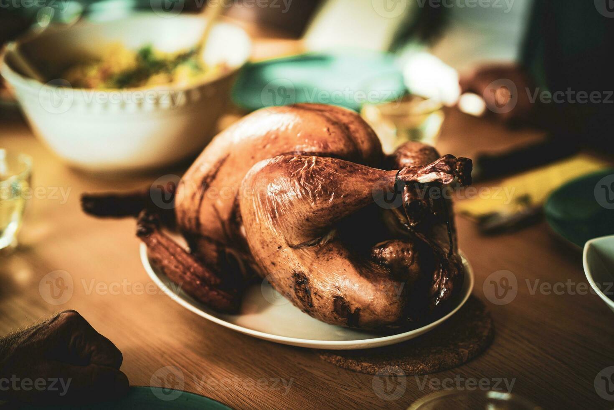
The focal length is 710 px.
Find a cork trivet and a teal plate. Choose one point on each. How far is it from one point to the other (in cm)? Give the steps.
Cork trivet: pixel (427, 346), depth ~ 59.4 cm
Teal plate: pixel (320, 80), depth ~ 102.1 cm
Offset across the image ~ 30.9 cm
Depth offset = 102.1 - 59.4 = 42.7 cm
Straight-line distance = sqrt(offset across the image**2 + depth offset**2) = sqrt(30.9**2 + 42.7**2) = 52.7 cm
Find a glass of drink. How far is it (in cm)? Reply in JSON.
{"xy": [405, 120], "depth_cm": 89.4}
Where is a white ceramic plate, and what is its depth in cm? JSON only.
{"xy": [290, 319], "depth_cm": 61.5}
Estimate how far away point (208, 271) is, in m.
0.62
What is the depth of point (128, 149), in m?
0.83
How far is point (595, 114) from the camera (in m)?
0.95
